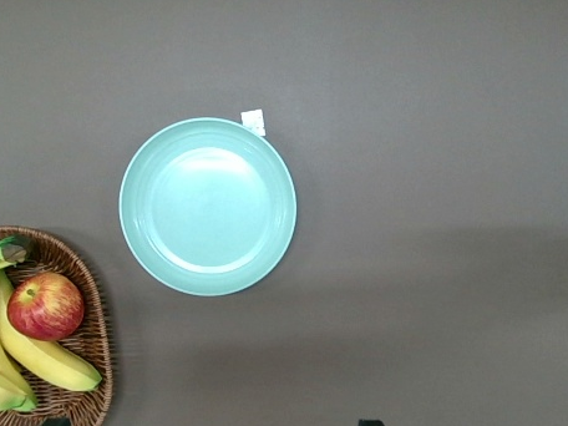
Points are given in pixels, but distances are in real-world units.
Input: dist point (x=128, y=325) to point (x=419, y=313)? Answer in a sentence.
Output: My estimate is 345 millimeters.
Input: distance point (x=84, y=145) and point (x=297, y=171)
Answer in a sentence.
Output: I get 249 millimeters.
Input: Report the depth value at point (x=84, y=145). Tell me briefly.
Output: Approximately 550 millimeters.
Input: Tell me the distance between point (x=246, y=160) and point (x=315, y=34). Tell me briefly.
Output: 159 millimeters
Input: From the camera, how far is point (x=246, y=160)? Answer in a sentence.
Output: The camera is 551 millimeters from point (x=246, y=160).
